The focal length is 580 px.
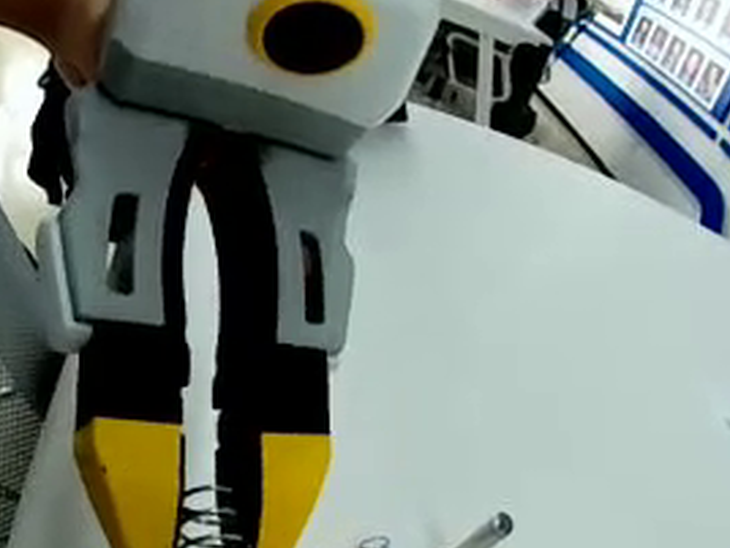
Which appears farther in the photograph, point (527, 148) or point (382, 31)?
point (527, 148)

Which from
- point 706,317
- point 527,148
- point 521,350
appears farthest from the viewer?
point 527,148

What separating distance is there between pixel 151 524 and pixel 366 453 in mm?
214

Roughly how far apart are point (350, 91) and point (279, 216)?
1.52 inches

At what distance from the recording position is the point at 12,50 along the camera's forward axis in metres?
2.36

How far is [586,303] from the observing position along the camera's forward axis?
53.4 cm

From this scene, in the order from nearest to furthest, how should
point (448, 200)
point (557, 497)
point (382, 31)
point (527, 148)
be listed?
point (382, 31)
point (557, 497)
point (448, 200)
point (527, 148)

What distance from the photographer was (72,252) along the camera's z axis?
0.12 m

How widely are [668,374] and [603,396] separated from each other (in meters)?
0.13

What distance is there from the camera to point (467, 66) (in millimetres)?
2312

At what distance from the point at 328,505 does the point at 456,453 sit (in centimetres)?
9.5

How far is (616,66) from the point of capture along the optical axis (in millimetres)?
3416

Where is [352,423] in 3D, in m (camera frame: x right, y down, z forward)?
(-0.006, 0.086, 0.325)

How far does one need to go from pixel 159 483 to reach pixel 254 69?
0.10m

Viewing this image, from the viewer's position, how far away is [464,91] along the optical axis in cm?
243.8

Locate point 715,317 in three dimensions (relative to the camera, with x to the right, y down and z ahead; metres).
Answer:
(0.474, 0.035, 0.666)

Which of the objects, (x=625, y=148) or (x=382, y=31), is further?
(x=625, y=148)

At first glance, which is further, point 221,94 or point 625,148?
point 625,148

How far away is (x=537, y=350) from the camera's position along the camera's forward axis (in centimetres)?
44.7

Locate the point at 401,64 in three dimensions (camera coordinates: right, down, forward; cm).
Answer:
(1.1, -5.2, 13.7)

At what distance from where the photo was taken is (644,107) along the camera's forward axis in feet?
10.28

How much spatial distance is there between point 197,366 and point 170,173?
20.0 cm

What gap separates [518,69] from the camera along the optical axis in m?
2.41
